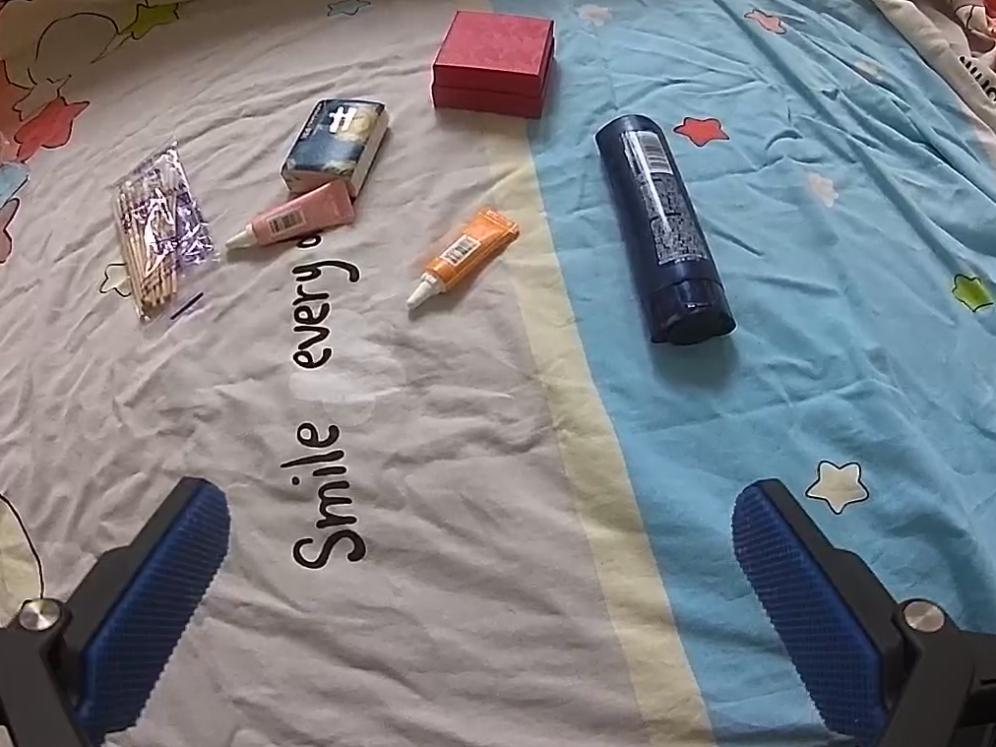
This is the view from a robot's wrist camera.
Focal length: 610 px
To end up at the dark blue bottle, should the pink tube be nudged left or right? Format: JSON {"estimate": "right"}
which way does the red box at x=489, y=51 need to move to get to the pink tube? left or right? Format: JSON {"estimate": "left"}
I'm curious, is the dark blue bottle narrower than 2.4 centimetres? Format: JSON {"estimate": false}
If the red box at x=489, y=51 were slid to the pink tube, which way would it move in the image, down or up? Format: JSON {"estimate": "down"}
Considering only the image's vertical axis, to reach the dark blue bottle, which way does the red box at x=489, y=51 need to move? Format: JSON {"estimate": "down"}
